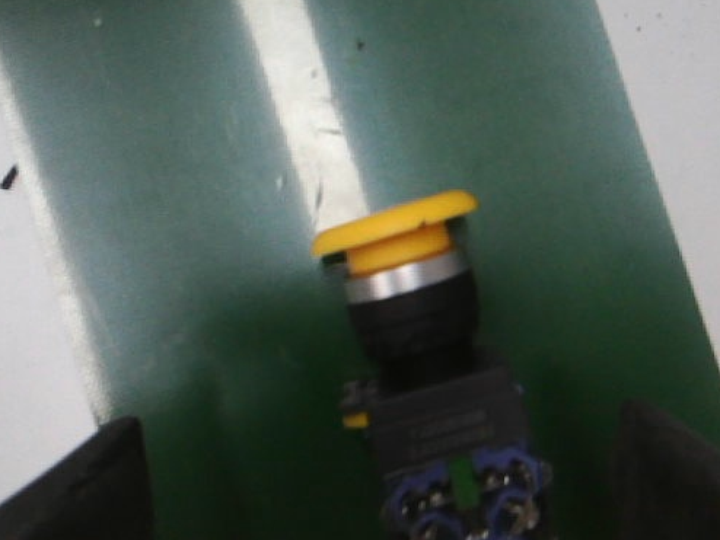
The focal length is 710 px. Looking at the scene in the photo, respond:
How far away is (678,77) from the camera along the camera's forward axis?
0.24 metres

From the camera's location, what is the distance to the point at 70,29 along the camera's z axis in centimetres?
17.3

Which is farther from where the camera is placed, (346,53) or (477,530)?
(346,53)

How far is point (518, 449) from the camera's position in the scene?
14.8cm

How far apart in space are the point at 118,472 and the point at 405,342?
6.6cm

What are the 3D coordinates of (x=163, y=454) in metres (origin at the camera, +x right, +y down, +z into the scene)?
(-0.047, 0.044, 0.172)

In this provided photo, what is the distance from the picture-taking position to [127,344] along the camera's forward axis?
0.568ft

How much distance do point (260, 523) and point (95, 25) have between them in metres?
0.12

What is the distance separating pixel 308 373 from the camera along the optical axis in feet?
0.57

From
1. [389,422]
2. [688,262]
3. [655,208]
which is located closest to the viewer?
[389,422]

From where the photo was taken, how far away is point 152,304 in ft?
0.57

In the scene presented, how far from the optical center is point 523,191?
0.562 ft

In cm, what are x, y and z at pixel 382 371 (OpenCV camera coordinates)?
(0.5, 2.4, 16.4)

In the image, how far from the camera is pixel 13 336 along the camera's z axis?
0.25m

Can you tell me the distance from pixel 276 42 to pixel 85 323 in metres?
0.08

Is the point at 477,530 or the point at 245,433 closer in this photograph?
the point at 477,530

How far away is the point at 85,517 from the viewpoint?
0.09 meters

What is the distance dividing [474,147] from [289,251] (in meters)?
0.05

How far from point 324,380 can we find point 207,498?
0.04 m

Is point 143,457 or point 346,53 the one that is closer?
point 143,457

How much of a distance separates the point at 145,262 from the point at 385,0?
0.09 metres

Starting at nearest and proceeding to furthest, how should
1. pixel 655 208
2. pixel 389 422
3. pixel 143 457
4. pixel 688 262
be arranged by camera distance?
1. pixel 143 457
2. pixel 389 422
3. pixel 655 208
4. pixel 688 262

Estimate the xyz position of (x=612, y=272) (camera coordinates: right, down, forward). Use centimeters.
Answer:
(6.1, 0.1, 17.0)
